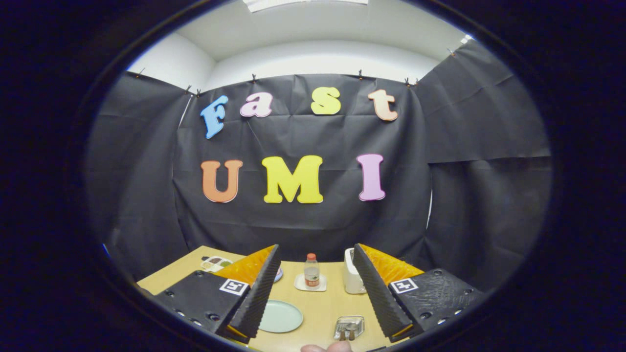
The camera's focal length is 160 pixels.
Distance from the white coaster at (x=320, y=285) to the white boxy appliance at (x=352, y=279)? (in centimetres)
Approx. 17.4 centimeters.
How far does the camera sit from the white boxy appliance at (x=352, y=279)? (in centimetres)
Approx. 42.3 centimeters.
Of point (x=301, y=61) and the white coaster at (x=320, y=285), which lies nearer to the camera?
The white coaster at (x=320, y=285).
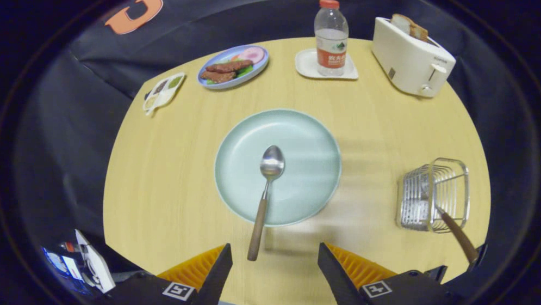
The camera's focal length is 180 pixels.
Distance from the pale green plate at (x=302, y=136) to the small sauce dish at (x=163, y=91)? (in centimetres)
Approx. 48.1 centimeters.
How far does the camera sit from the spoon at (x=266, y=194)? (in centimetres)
Approx. 24.6 centimeters.
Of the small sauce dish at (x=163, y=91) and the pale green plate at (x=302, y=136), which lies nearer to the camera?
The pale green plate.
